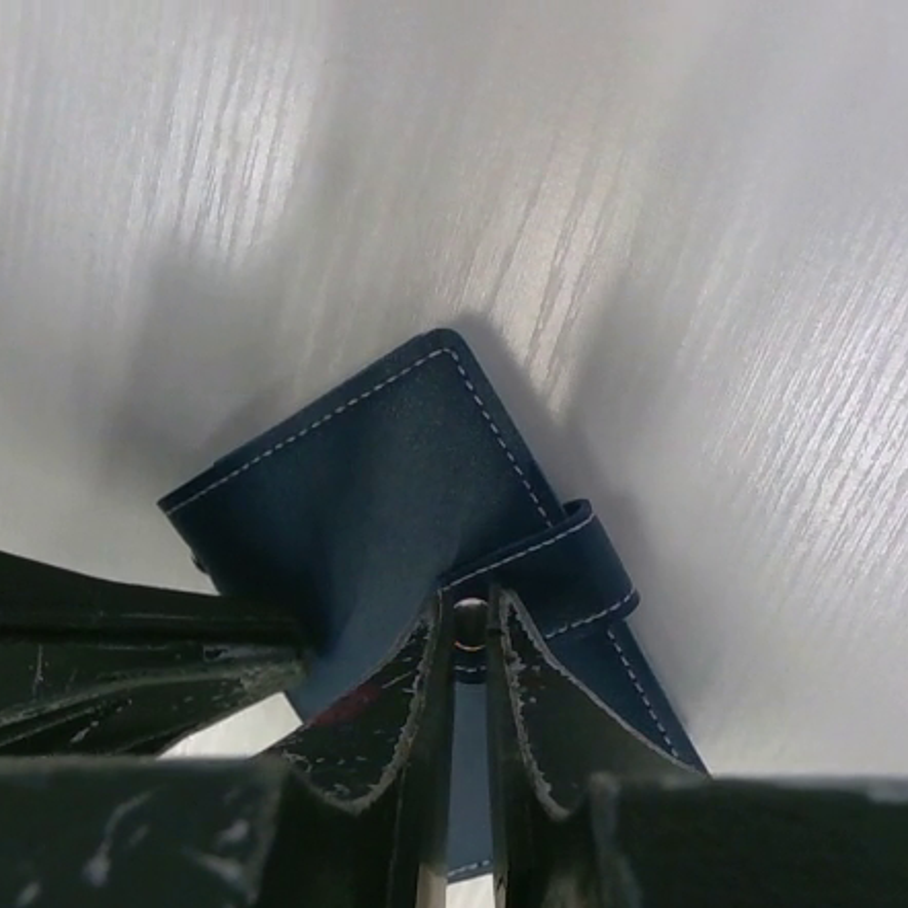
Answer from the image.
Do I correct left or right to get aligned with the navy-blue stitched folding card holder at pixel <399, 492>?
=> left
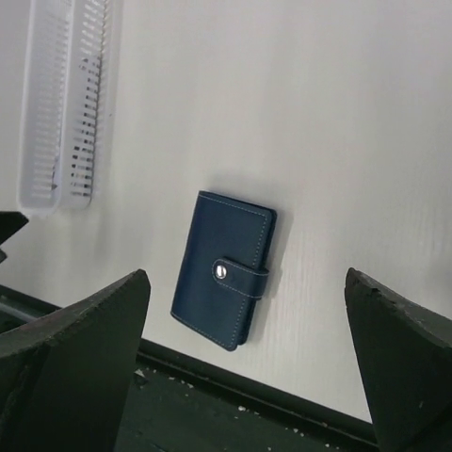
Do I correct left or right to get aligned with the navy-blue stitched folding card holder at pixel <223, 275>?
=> left
